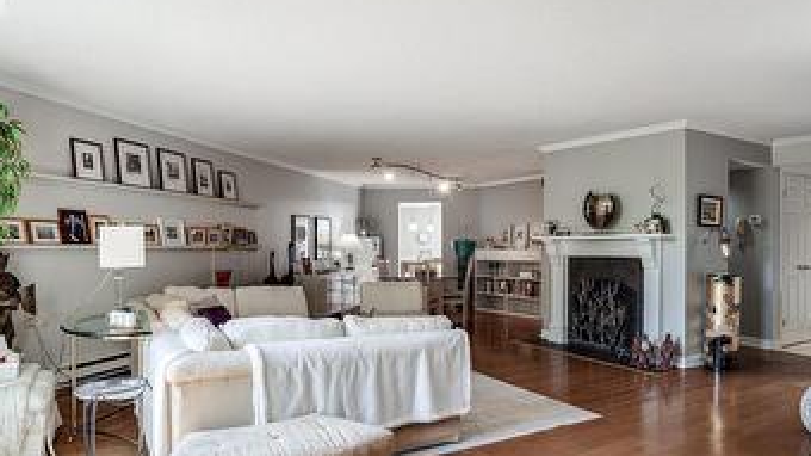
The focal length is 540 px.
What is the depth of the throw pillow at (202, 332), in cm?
278.3
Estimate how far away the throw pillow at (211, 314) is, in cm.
489.1
